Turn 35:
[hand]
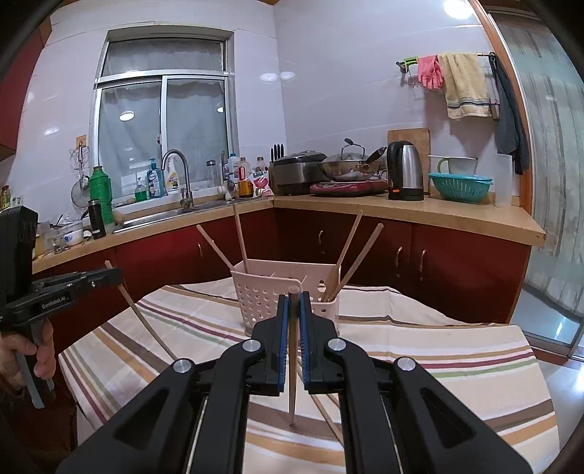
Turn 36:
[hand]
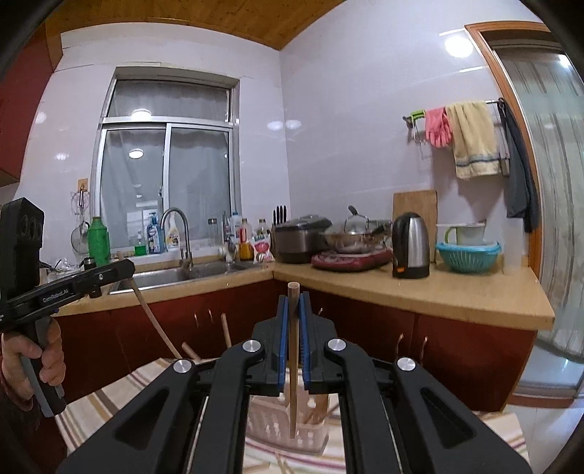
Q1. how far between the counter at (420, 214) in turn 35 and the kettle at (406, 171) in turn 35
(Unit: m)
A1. about 0.239 m

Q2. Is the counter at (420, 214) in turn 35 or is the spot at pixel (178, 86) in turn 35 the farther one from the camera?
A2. the spot at pixel (178, 86) in turn 35

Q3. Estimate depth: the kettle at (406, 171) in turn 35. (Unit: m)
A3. about 0.709 m

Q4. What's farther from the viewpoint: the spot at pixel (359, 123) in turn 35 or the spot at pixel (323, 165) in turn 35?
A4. the spot at pixel (359, 123) in turn 35

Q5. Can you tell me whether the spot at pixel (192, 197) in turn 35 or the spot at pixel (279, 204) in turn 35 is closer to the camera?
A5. the spot at pixel (279, 204) in turn 35

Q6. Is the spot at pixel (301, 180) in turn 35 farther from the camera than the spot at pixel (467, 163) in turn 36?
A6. yep

